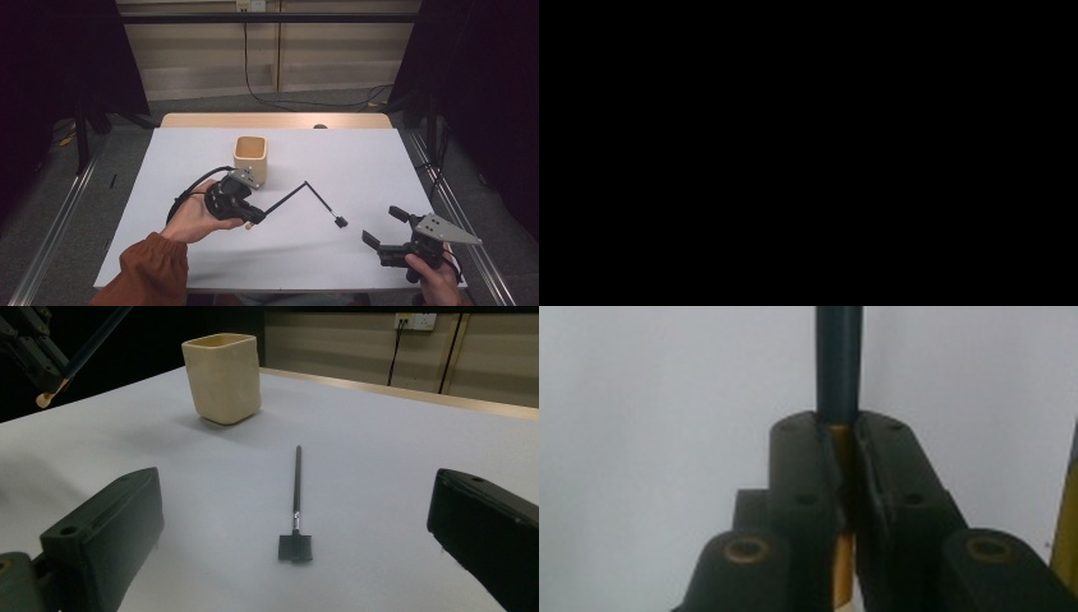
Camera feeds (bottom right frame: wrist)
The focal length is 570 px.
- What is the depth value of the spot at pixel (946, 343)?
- Roughly 25.5 centimeters.
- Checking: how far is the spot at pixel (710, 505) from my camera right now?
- The camera is 21.6 centimeters from the spot at pixel (710, 505).
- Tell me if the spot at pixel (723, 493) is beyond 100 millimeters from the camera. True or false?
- true
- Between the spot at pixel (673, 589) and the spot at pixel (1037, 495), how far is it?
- Approximately 15.2 centimeters.
